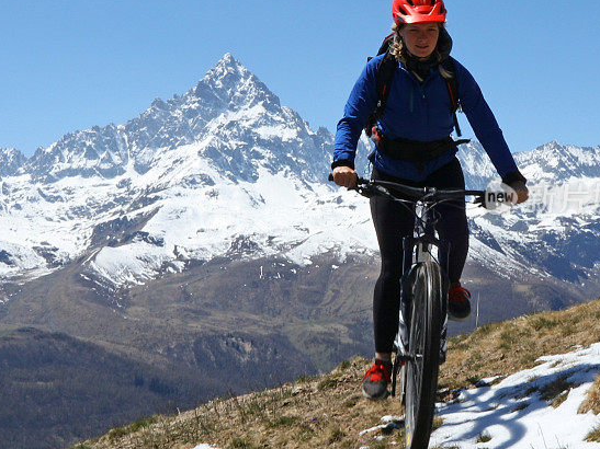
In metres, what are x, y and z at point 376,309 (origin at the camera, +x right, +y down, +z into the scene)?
(1.02, 1.12, 9.32)

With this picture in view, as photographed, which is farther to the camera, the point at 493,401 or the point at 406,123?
the point at 493,401

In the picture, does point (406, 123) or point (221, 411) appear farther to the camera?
point (221, 411)

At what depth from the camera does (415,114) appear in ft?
28.1

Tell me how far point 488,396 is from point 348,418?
227 cm

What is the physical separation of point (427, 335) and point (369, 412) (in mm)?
4409

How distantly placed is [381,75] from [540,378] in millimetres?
5470

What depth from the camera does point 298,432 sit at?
454 inches

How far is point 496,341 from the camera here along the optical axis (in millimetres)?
15346

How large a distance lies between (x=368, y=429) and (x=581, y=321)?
696cm

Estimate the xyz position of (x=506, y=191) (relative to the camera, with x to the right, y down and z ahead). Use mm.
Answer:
(2339, -383, 7949)

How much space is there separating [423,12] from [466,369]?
789 centimetres

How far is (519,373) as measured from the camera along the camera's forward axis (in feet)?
38.5

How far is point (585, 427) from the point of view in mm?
8098

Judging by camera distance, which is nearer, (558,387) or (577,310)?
(558,387)

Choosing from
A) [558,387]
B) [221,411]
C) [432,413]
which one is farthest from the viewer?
[221,411]

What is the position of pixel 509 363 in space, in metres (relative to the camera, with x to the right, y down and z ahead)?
(3.87, 2.56, 13.09)

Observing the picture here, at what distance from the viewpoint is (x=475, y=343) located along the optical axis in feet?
52.7

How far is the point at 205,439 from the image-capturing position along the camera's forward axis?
13.2 meters

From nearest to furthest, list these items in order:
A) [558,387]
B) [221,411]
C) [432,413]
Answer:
[432,413], [558,387], [221,411]

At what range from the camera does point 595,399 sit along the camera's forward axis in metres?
8.70

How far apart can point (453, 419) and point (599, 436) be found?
2.75 meters

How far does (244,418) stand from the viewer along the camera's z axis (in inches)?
548
